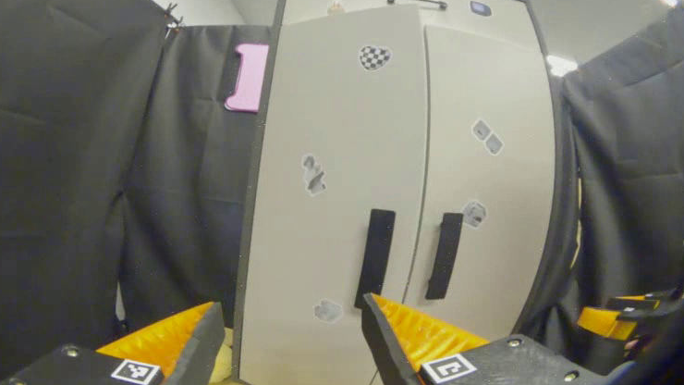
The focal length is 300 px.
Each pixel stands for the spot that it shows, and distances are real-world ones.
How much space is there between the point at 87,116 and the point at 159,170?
35.8 centimetres

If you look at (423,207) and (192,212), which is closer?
(423,207)

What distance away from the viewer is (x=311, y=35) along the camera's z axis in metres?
0.46

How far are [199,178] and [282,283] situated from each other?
0.69 metres

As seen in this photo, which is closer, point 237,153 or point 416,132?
point 416,132

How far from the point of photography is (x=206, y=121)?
997mm

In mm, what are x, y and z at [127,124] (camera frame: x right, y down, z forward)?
(-801, -272, 866)

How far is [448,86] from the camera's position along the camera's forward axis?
16.36 inches

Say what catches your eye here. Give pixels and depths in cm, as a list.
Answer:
- checkered heart (375, 58): 43.8 cm
- grey cabinet (403, 186): 42.2 cm

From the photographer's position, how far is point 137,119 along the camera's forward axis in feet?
3.02

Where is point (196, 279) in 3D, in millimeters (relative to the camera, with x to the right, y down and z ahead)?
(-500, 377, 930)

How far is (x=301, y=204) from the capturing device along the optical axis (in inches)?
18.19

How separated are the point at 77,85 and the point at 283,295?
947mm

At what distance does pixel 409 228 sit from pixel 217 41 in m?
1.20

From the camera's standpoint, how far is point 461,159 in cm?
41.5

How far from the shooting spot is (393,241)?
422 millimetres

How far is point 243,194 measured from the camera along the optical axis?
0.98m

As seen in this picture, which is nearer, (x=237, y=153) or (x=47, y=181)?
(x=47, y=181)
